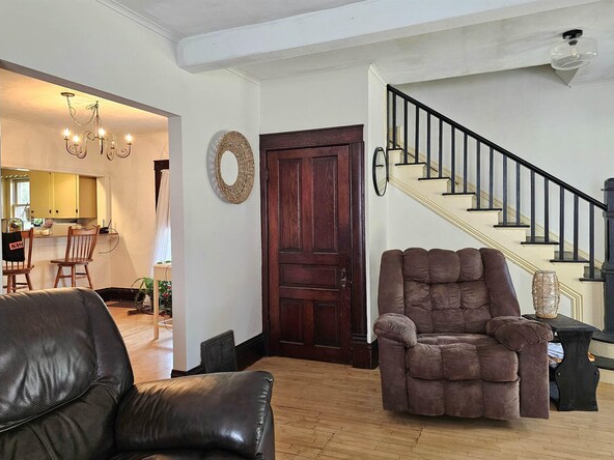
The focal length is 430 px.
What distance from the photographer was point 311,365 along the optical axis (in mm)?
4016

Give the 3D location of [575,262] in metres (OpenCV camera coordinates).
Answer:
(2.45, 0.30, 3.95)

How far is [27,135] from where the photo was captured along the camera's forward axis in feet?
18.9

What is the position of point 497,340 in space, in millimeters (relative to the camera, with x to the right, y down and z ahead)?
(1212, 703, 2753)

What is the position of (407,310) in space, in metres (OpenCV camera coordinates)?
(0.75, 0.60, 3.22)

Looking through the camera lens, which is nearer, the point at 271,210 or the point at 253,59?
the point at 253,59

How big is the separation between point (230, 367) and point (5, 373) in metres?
1.65

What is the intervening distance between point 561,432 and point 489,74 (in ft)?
12.8

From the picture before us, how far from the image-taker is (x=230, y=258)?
386 cm

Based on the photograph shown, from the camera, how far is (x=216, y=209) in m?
3.67

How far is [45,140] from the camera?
5.99m

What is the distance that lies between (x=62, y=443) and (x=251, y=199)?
2922mm

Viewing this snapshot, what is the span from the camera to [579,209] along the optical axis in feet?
15.8

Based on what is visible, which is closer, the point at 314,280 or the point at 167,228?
the point at 314,280

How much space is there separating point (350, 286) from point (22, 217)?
5135 mm

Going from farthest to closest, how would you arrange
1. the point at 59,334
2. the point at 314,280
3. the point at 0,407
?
the point at 314,280, the point at 59,334, the point at 0,407

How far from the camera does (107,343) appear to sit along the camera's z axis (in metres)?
1.82

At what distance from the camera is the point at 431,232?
14.5 feet

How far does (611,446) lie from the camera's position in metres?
2.49

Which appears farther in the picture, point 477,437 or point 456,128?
point 456,128

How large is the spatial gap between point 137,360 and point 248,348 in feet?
3.66

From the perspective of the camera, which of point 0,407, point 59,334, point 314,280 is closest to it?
point 0,407

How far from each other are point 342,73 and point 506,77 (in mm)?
2210
